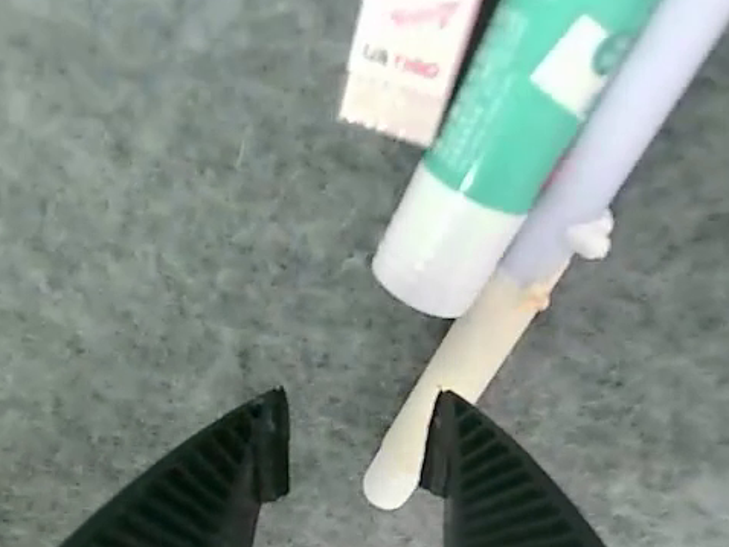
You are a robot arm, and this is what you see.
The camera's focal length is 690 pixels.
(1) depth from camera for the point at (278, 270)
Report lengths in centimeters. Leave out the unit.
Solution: 14.3
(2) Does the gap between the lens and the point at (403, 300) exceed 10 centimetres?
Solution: yes
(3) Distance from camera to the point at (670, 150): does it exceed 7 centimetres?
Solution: yes
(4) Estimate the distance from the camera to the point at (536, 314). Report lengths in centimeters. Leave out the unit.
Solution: 14.1
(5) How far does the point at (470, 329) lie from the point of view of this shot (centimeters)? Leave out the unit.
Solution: 13.5
